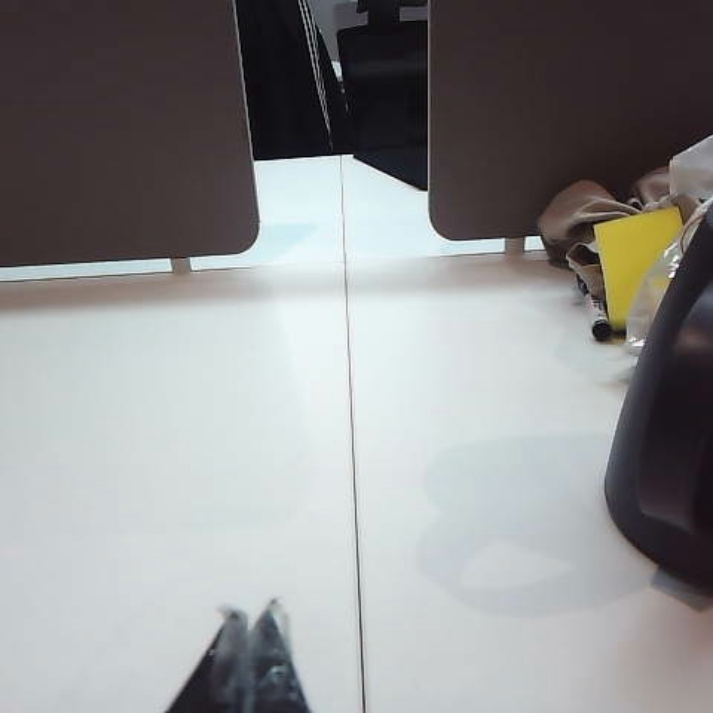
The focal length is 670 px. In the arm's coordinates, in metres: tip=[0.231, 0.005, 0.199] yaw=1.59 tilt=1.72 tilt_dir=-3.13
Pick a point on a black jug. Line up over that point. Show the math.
Black jug: at (710, 431)
Going straight down, the gripper lands: below the image
Error right in the image ≈ 0.161 m
Error up in the image ≈ 0.174 m
Image right, in the arm's axes = (cos(yaw), sin(yaw)) = (cos(1.59), sin(1.59)) = (-0.019, 1.000)
Image up, in the arm's axes = (-sin(yaw), cos(yaw)) = (-1.000, -0.019)
Move = error right × image right + error up × image up = 0.161 × (-0.019, 1.000) + 0.174 × (-1.000, -0.019) = (-0.177, 0.158) m
Target = tip + move = (0.231, 0.005) + (-0.177, 0.158) = (0.054, 0.163) m
Distance to move = √((-0.177)² + 0.158²) = 0.237 m
Already lined up (within 0.02 m)? 0.237 ≥ 0.02, so no
